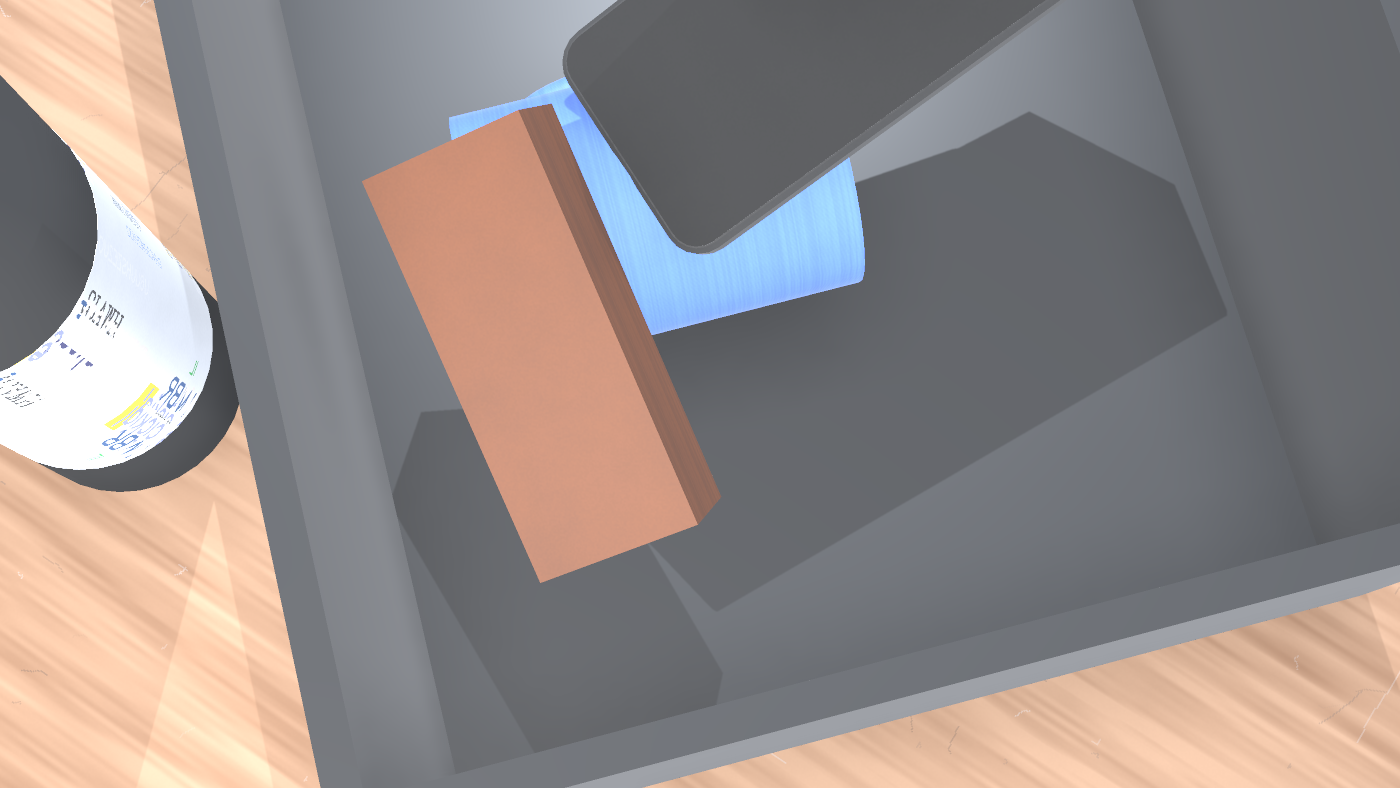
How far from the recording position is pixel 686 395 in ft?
1.996

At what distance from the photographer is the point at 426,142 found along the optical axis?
628 millimetres

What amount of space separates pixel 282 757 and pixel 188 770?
30mm

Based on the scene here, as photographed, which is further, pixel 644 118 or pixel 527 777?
pixel 644 118

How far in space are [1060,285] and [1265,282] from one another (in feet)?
0.218

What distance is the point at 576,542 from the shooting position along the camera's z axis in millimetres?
514

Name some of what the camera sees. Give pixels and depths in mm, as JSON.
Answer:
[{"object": "block", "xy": [544, 342], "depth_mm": 504}]

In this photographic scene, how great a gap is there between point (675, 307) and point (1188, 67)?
0.188 m

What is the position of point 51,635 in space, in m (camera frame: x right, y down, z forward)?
(-0.207, 0.077, 0.595)

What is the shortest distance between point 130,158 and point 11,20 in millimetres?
67

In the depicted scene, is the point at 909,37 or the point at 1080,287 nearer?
the point at 909,37

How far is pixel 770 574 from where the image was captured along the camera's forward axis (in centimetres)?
59.5

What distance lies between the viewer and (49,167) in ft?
1.429

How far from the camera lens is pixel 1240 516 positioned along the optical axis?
0.598m

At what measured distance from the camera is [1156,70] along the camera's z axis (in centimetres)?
63.2

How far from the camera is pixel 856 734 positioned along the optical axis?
1.925ft

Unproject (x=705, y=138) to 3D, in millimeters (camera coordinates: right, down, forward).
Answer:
(2, -72, 528)

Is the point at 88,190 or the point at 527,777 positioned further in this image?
the point at 88,190
